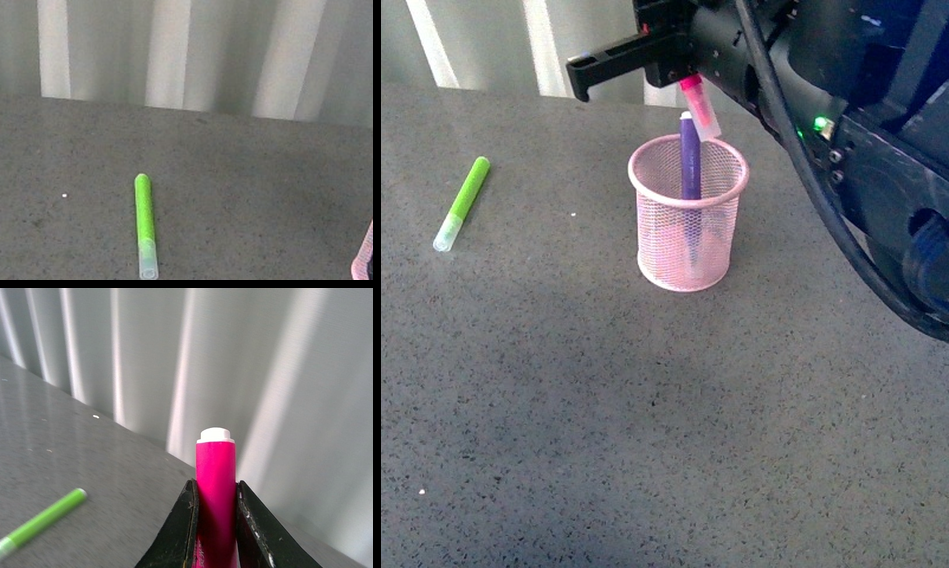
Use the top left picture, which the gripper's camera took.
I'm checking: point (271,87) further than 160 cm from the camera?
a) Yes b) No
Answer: b
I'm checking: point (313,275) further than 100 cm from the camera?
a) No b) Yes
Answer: a
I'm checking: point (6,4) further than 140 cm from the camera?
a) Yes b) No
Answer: b
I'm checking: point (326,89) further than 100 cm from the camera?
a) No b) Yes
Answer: a
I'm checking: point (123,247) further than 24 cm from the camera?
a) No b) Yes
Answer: b
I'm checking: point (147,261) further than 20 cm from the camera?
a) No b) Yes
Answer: b
